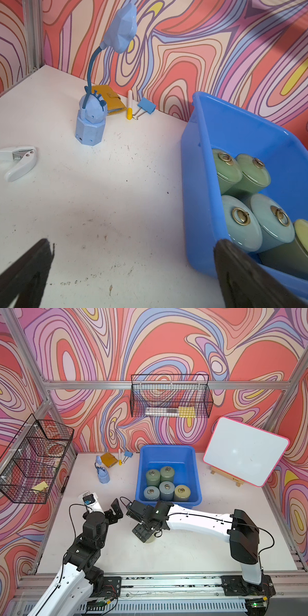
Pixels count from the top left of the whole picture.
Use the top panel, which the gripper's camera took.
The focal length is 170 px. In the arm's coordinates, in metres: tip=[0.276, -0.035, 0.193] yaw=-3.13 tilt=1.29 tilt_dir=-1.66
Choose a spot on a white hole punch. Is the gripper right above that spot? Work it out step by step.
White hole punch: at (25, 163)
Spot straight below the gripper: (85, 300)
Error right in the image: about -0.132 m
Error up in the image: about 0.156 m
Image right, in the arm's axes = (cos(yaw), sin(yaw)) = (cos(-3.13), sin(-3.13)) = (-1.000, -0.012)
Image up, in the arm's axes = (-sin(yaw), cos(yaw)) = (0.012, -1.000)
Move = error right * image right + error up * image up = -0.132 * (-1.000, -0.012) + 0.156 * (0.012, -1.000) = (0.134, -0.154) m
New position = tip + move = (0.276, -0.035) + (0.134, -0.154) = (0.410, -0.189) m
Length of the move = sqrt(0.134^2 + (-0.154)^2) = 0.204 m
Lined up (within 0.02 m)? 0.204 >= 0.02, so no
